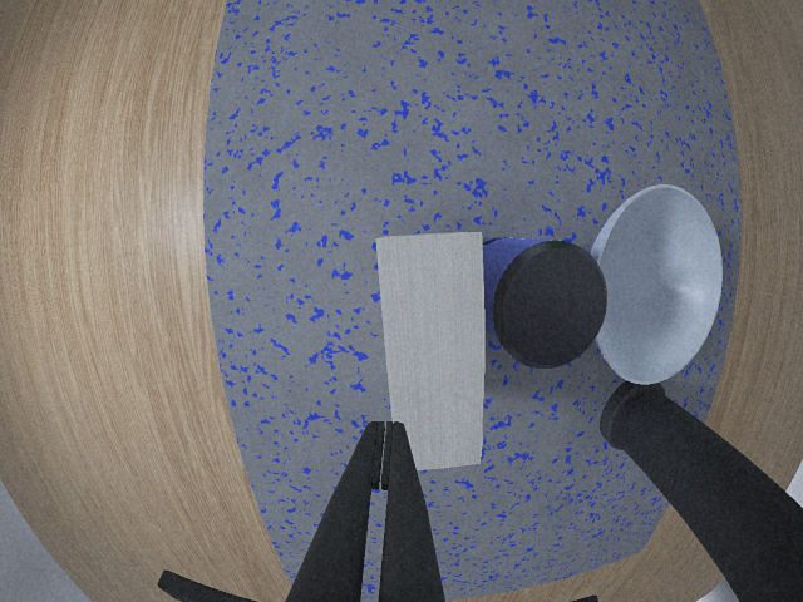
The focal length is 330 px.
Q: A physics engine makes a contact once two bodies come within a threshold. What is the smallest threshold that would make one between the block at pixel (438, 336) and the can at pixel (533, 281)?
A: 9mm.
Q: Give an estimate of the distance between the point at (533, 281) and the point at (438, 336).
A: 59mm.
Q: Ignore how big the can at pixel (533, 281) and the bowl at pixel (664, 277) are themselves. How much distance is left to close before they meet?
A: 13mm.
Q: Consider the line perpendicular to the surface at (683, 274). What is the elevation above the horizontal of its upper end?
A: 32 degrees.
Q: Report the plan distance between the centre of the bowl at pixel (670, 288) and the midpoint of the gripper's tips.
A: 229mm.
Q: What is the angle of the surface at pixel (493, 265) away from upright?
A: 0 degrees.
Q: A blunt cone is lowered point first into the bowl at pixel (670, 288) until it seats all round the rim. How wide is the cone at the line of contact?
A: 163mm.
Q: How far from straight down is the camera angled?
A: 12 degrees.
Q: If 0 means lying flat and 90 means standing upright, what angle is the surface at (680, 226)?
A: 61 degrees.
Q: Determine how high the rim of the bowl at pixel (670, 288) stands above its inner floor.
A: 63mm.
